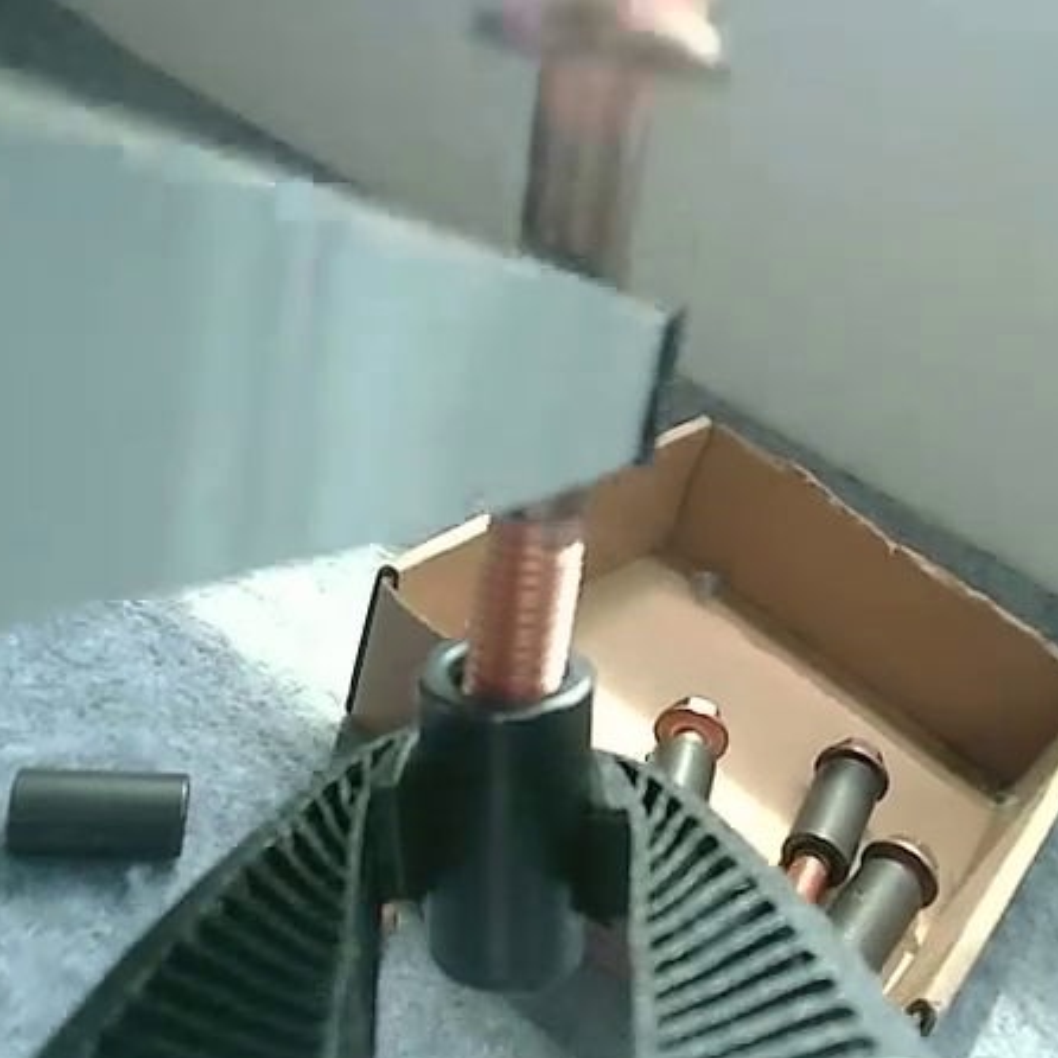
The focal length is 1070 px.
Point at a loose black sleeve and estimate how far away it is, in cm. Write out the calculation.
Pixel: (96, 812)
Edges: (95, 857), (98, 770)
Span in pixels = sqrt((98 - 95)^2 + (857 - 770)^2) = 87 px
Real span: about 1.8 cm
Depth = focal length * real span / span in pixels = 1070 * 1.8 / 87 = 22.1 cm
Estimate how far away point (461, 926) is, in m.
0.11
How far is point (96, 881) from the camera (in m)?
0.23
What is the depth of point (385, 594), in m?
0.25
